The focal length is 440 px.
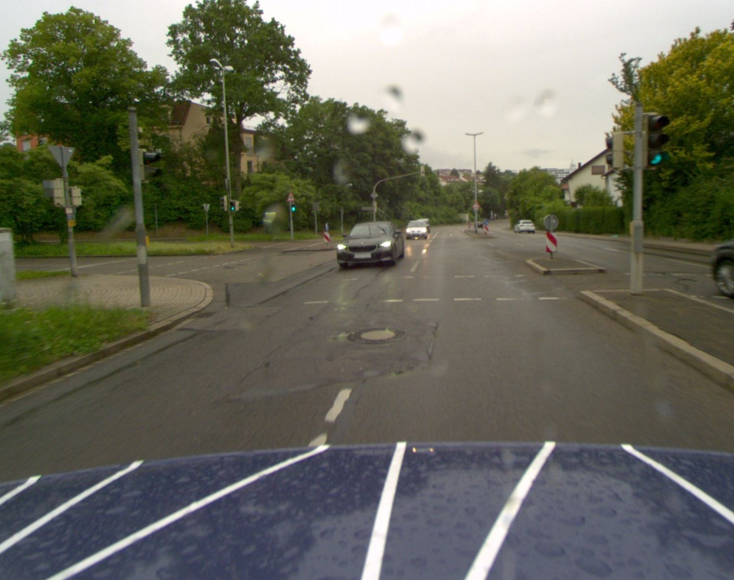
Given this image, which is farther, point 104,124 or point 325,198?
point 325,198

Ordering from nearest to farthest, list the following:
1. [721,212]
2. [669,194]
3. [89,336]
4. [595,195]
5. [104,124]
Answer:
[89,336]
[721,212]
[669,194]
[104,124]
[595,195]

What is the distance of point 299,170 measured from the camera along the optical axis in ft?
168

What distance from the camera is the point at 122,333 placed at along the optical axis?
21.7 feet

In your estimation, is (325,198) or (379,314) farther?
(325,198)

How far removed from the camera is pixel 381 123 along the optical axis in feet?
184

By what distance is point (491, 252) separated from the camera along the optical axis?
58.8ft

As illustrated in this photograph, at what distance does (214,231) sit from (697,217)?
1503 inches

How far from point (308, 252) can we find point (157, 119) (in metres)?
23.8

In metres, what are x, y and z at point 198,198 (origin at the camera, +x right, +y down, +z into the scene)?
(-15.65, -8.77, 41.93)

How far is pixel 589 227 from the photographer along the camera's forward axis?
36.0m

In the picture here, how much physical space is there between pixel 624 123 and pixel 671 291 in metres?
20.8

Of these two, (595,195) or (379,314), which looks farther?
(595,195)

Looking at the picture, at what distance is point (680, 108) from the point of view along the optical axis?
19.9 meters

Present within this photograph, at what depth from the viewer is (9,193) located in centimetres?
2362

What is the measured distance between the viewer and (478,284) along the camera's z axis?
10.2 m

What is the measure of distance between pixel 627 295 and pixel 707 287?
220 centimetres

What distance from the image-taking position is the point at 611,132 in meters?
24.2

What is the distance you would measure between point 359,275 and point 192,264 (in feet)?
30.5

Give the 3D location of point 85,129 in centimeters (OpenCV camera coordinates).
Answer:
(-2371, -1374, 3782)

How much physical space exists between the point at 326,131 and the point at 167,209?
76.7 ft

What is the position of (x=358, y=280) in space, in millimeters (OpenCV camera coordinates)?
(-172, -303, 12116)

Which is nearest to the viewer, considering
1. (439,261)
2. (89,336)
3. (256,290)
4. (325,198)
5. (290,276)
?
(89,336)
